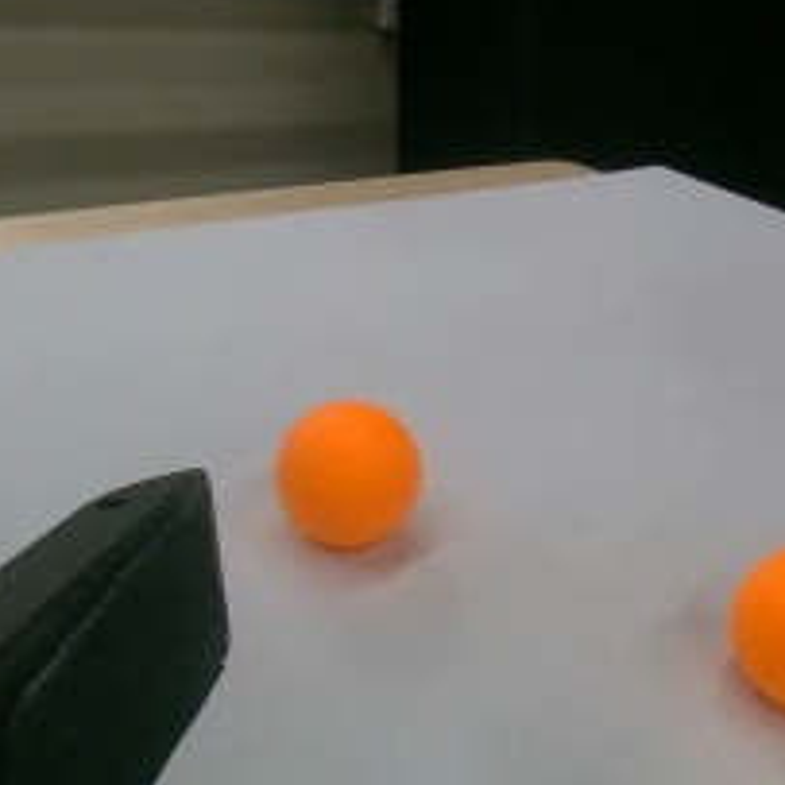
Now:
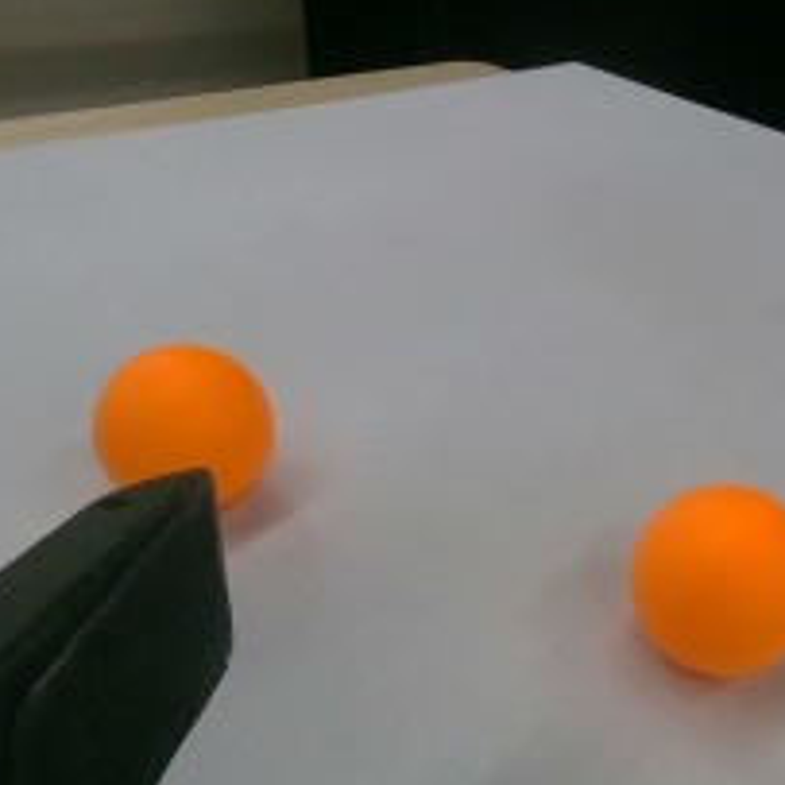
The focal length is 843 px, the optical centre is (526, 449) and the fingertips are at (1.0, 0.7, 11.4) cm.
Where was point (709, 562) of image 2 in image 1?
out of view
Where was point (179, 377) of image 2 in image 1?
[345, 430]
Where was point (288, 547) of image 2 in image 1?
[421, 584]
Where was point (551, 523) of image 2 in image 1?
[653, 576]
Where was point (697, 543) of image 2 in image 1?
out of view
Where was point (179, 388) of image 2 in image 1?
[345, 440]
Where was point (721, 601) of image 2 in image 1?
out of view
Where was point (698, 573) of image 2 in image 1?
out of view
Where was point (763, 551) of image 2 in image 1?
out of view
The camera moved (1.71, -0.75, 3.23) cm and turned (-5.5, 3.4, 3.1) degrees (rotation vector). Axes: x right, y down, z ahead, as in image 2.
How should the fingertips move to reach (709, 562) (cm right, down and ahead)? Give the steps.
Same point in image 1: out of view, so can't triangulate
Depth by eye ≈ 16.4 cm
Right of the camera = (x - centre x) · depth / focal length = (709 - 526) · 16.4 / 843 = 3.6 cm
Down from the camera = (y - centre y) · depth / focal length = (562 - 449) · 16.4 / 843 = 2.2 cm
Offset = (right, down, depth) - fingertips = (3.6, 2.2, 16.4) - (1.0, 0.7, 11.4) = (2.6, 1.5, 5.0) cm
Between the fingers? no
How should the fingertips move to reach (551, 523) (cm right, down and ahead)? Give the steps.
Same point in image 1: (653, 576)
Lens distortion: small
Corrected for the turn = (653, 576) rotated by (5.5, -3.4, -3.1) degrees = (606, 488)
Parallax in x = 606 - 551 = 55 px
Pixels from centre = 606 - 526 = 80 px
Depth = (focal length · move right - pixels from centre · move ahead) / parallax = (843 · 1.71 - 80 · 3.23) / 55 = (1441.53 - 258.4) / 55 = 1183.13 / 55 = 21.5 cm
Right of the camera = (x - centre x) · depth / focal length = (551 - 526) · 21.5 / 843 = 0.6 cm
Down from the camera = (y - centre y) · depth / focal length = (523 - 449) · 21.5 / 843 = 1.9 cm
Offset = (right, down, depth) - fingertips = (0.6, 1.9, 21.5) - (1.0, 0.7, 11.4) = (-0.4, 1.2, 10.1) cm
Between the fingers? no
